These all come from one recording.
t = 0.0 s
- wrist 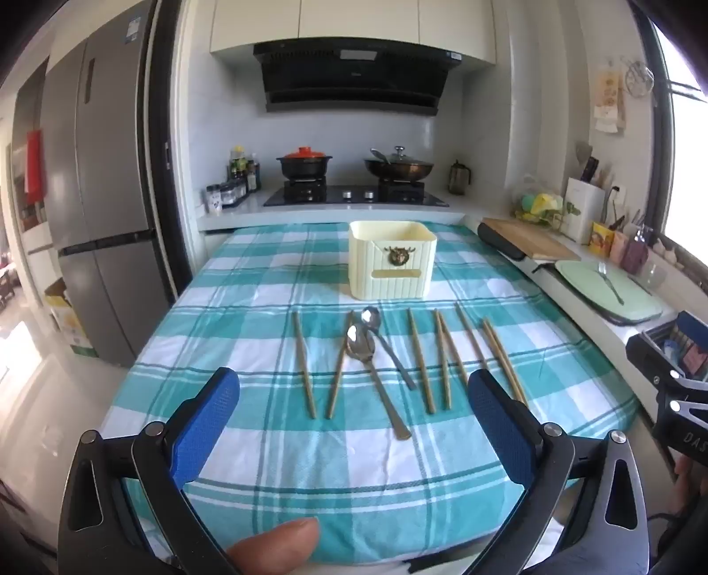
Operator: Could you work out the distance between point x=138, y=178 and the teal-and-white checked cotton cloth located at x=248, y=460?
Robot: Approximately 1011 millimeters
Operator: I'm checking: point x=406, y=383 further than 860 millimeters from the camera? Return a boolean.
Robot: False
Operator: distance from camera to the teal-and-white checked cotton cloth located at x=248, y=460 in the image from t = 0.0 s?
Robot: Approximately 247 millimeters
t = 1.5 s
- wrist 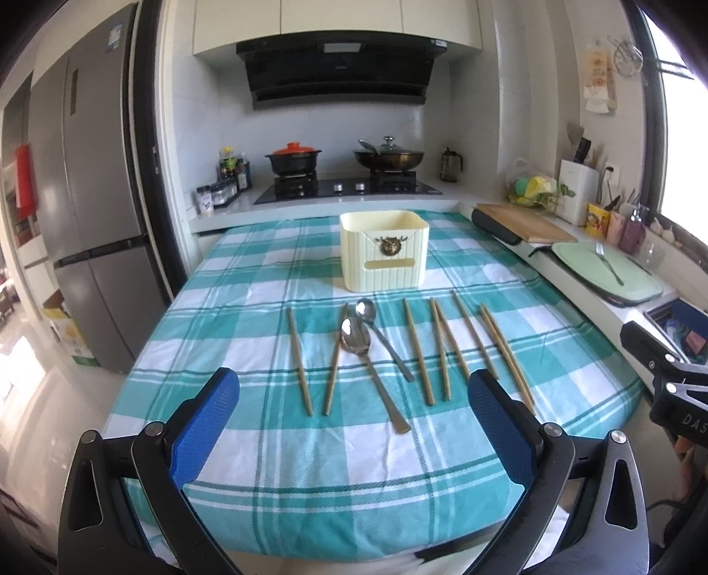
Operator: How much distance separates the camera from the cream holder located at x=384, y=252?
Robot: Approximately 489 millimeters
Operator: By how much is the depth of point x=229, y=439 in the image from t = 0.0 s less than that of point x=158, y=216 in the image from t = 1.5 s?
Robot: 499 millimeters
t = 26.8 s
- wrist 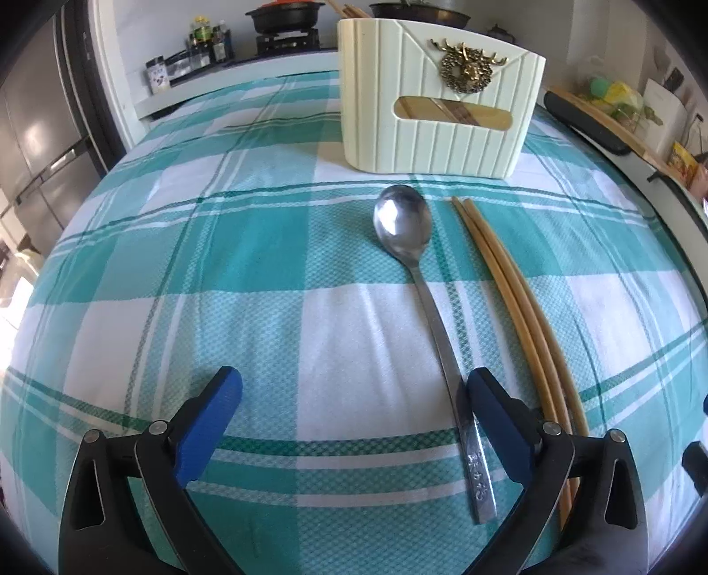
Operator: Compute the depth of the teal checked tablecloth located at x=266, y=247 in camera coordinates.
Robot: Approximately 157 millimeters
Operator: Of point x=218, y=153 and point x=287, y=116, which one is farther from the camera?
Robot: Point x=287, y=116
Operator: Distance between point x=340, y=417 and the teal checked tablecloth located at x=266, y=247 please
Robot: Approximately 106 millimeters
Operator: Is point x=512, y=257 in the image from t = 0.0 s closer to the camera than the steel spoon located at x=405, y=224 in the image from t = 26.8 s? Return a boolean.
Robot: False
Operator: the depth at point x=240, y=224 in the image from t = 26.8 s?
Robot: Approximately 171 millimeters
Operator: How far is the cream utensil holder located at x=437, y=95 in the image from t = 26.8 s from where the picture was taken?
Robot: Approximately 146 millimeters
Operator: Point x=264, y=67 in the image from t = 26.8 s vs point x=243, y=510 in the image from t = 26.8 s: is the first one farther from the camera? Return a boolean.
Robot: True
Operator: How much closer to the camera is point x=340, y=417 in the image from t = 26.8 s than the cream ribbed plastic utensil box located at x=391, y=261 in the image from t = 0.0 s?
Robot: 393 millimeters
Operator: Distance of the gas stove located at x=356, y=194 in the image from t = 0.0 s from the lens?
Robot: Approximately 1136 millimeters
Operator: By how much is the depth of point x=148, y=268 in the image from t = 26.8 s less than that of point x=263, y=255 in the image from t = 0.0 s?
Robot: 572 millimeters
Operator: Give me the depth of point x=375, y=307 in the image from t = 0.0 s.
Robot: Approximately 476 millimeters
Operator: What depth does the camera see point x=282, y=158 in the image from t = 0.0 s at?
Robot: Approximately 1052 millimeters
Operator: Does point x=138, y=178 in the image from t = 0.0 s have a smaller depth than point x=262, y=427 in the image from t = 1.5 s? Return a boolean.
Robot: False
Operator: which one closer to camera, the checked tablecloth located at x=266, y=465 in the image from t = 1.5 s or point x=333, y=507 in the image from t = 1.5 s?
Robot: Point x=333, y=507 in the image from t = 1.5 s
